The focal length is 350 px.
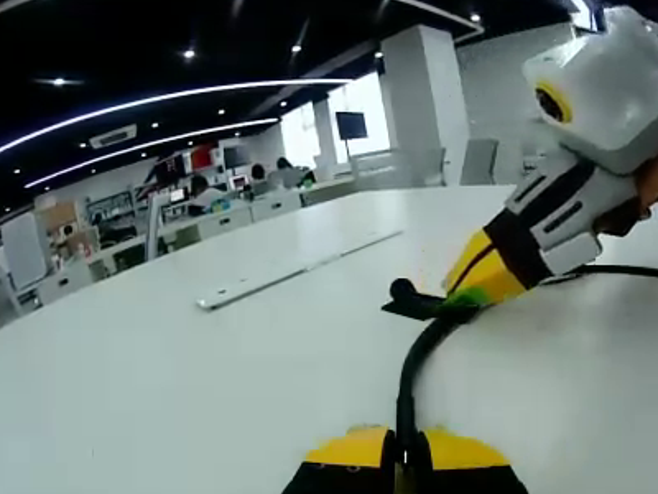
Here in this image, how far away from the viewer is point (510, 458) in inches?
3.81

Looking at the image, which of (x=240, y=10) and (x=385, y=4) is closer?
(x=240, y=10)

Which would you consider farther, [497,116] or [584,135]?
[497,116]

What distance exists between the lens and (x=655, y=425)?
7.5 cm

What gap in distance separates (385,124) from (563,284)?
5314 millimetres

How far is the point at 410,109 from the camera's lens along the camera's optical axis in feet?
12.424

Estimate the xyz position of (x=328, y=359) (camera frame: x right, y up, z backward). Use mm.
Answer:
(-2, -68, -205)

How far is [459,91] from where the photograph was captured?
12.075 ft

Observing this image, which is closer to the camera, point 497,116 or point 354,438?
point 354,438

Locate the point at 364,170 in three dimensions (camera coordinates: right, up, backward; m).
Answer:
(0.216, 0.487, -2.174)

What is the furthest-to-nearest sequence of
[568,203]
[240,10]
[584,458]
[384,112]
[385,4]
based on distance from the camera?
[384,112]
[385,4]
[240,10]
[568,203]
[584,458]

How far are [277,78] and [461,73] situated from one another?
2.789m

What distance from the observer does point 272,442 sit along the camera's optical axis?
14.2cm

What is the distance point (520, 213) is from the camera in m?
0.191

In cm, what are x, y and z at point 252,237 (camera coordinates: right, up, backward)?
(-16.8, 2.0, -74.9)

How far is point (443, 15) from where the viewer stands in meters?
3.286

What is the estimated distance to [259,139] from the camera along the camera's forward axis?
6.387 metres

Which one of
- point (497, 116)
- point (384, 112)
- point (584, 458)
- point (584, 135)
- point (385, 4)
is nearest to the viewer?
point (584, 458)

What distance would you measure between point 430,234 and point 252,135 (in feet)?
21.566

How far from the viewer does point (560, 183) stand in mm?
175

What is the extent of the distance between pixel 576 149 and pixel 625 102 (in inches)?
2.21

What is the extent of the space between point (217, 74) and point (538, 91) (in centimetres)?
524.3

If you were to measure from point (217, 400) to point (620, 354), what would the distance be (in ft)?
0.734
